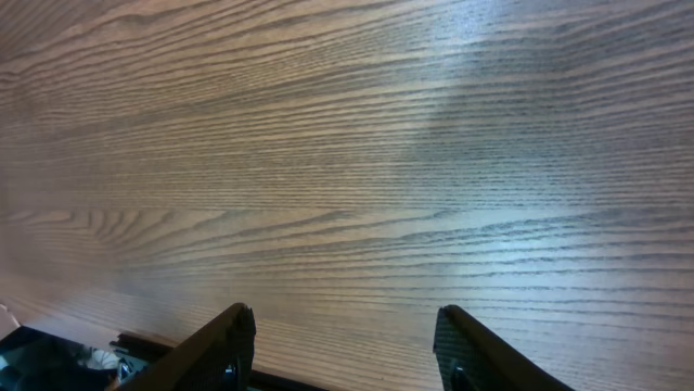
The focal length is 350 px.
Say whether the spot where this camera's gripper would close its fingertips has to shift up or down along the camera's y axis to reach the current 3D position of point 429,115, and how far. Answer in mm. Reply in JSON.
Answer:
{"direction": "up", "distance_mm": 78}

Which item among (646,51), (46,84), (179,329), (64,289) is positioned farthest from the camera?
(64,289)

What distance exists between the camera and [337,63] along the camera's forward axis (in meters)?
0.200

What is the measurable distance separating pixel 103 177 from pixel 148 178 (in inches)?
2.71

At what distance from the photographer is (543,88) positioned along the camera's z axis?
0.539ft

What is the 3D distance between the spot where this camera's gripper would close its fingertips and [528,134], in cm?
13.9

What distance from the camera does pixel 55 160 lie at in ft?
1.229

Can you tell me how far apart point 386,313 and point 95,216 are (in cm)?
34.2

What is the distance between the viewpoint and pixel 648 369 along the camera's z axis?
20.4 centimetres

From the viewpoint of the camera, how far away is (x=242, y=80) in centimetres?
23.2

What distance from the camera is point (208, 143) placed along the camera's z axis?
0.270 meters

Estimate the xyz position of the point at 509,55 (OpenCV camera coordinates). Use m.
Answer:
(0.078, -0.065, 0.164)

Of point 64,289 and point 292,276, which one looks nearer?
point 292,276

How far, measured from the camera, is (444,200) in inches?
8.29

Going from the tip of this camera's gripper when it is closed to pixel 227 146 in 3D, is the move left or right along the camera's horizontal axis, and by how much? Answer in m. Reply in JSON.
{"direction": "left", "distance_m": 0.087}

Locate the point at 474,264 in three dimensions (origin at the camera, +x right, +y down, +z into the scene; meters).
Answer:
(0.082, 0.044, 0.221)

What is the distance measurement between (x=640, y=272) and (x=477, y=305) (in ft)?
0.296

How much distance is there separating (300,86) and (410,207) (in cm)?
10.2

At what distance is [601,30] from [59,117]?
0.429 metres

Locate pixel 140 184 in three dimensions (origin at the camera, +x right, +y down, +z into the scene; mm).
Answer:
(-192, -9, 330)

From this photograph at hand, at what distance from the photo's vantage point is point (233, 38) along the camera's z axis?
22.0 centimetres

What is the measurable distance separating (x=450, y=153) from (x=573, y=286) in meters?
0.105

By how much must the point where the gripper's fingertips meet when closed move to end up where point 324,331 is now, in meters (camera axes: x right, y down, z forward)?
(-0.017, 0.088, 0.219)

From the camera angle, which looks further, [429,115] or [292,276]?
[292,276]

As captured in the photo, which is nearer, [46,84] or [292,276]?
[292,276]

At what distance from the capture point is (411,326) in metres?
0.267

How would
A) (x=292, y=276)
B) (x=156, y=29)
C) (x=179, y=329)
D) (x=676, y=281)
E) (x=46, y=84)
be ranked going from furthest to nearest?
(x=179, y=329)
(x=46, y=84)
(x=292, y=276)
(x=156, y=29)
(x=676, y=281)
